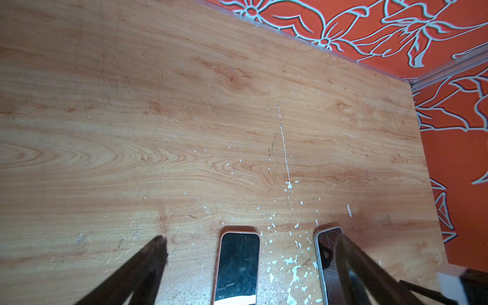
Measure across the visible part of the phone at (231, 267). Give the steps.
Real span ~ 7.3 cm
Edge pixels: (216, 266), (257, 270)
Apparent span = sqrt((257 - 216)**2 + (270 - 266)**2) = 41 px
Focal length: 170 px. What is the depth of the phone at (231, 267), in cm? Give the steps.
Depth = focal length * real span / apparent span = 170 * 7.3 / 41 = 30.3 cm
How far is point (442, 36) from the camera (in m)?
0.484
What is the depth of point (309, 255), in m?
0.352
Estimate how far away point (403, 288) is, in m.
0.064
